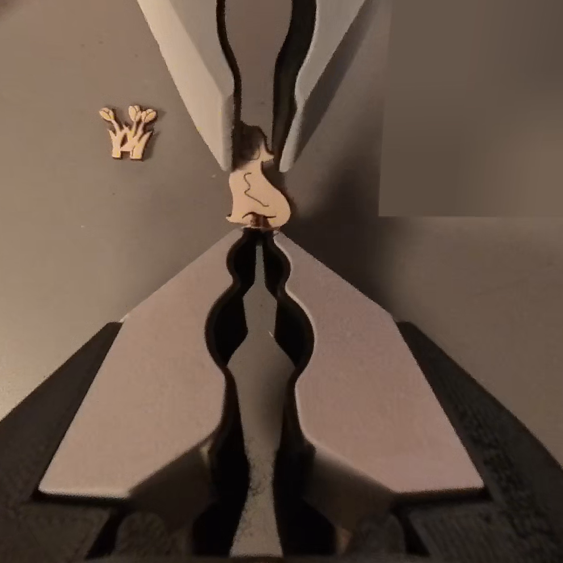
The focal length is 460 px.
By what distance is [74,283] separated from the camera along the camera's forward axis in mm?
154

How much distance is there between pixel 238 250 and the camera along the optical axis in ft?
0.40

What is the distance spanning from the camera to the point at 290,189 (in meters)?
0.16

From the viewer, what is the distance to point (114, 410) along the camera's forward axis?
75 mm

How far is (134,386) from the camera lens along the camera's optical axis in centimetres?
8.0

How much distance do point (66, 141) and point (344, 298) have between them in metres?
0.12

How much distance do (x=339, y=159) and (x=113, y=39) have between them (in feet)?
0.31

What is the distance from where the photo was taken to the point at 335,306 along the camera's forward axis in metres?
0.10

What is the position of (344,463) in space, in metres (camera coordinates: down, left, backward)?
(0.027, -0.009, -0.068)

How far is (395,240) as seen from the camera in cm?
16.2

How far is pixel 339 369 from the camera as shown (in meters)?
0.09

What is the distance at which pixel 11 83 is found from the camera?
0.533ft

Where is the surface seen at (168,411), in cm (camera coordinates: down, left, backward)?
(2.1, 1.9, -7.5)

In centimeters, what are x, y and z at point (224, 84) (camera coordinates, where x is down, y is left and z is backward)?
(-4.4, 1.3, -10.0)
